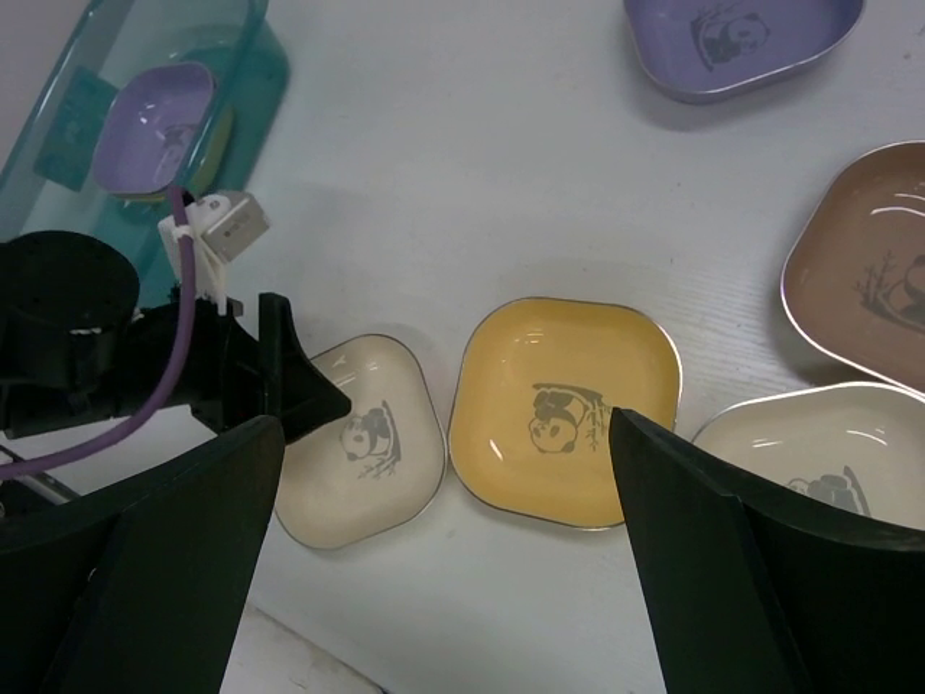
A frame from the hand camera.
Q1. To reach the yellow plate near (551, 362), which way would the cream plate near (357, 477) need to slide across the image, right or left?
A1. Right

Q2. Find the cream plate near (357, 477) in the image. Is the brown plate near (853, 282) to the right or left of it?
A2. Right

Q3. Which way does the cream plate near (357, 477) have to go in the picture to reach the yellow plate near (551, 362)? Up or down?
A3. Up

